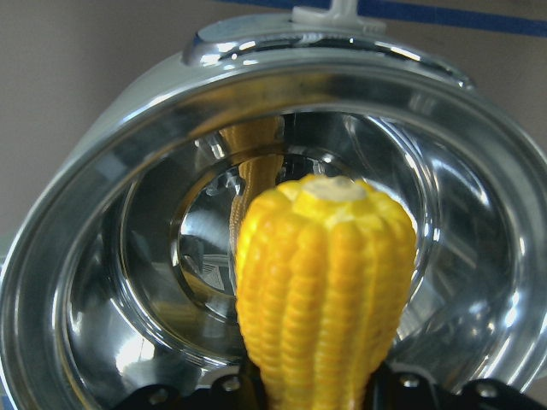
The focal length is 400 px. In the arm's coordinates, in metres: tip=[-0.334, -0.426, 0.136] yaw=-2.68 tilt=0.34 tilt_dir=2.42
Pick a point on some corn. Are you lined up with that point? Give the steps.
Corn: at (326, 255)
Where the gripper would land: (266, 208)
Offset right in the image ≈ -0.003 m
Offset up in the image ≈ 0.065 m, after correcting for the viewing angle (in raw pixels, the point is below the landing spot)
Image right, in the arm's axes = (cos(yaw), sin(yaw)) = (cos(-2.68), sin(-2.68)) = (-0.895, -0.445)
Image up, in the arm's axes = (-sin(yaw), cos(yaw)) = (0.445, -0.895)
Move = offset right × image right + offset up × image up = -0.003 × (-0.895, -0.445) + 0.065 × (0.445, -0.895) = (0.032, -0.057) m
New position = tip + move = (-0.334, -0.426) + (0.032, -0.057) = (-0.302, -0.483) m
Distance to move = √(0.032² + (-0.057)²) = 0.065 m
Lined up (within 0.02 m)? 0.065 ≥ 0.02, so no
